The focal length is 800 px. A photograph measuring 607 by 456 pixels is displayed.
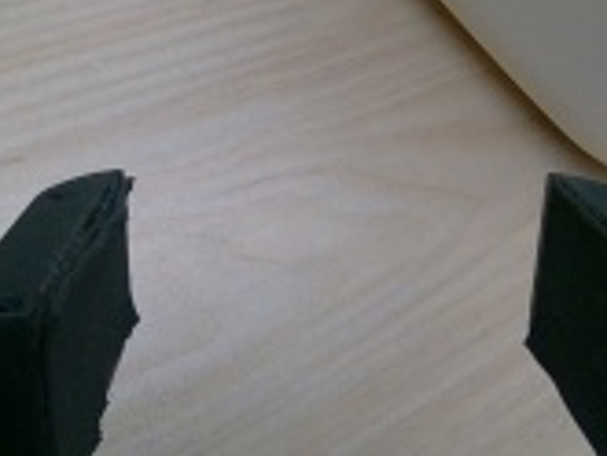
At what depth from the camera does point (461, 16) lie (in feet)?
0.677

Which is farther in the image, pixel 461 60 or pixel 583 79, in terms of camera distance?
pixel 461 60

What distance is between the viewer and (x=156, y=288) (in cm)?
16.5

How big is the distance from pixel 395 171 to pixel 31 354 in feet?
0.434

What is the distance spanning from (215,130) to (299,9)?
48 millimetres

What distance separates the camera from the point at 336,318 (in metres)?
0.169

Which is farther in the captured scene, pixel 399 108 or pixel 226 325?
pixel 399 108

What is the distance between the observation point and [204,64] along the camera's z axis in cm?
19.8

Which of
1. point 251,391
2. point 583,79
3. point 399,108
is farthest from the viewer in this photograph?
point 399,108

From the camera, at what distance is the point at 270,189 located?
0.599ft

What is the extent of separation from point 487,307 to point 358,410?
38 mm

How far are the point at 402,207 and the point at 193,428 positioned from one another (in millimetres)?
70

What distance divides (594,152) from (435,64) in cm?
4.7

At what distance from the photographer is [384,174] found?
19.0 centimetres

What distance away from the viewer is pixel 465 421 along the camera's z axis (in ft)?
0.532

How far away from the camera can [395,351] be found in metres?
0.167

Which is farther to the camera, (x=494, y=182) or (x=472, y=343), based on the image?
(x=494, y=182)

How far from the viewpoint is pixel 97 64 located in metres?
0.193

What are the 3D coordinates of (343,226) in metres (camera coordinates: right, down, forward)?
(0.009, -0.001, 0.181)

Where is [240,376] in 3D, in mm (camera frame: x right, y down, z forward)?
(-13, 29, 159)

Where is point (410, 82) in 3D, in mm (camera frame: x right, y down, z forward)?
(27, -38, 206)

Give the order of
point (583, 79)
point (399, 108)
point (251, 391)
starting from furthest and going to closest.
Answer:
point (399, 108) → point (583, 79) → point (251, 391)

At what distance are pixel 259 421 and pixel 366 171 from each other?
0.215 feet
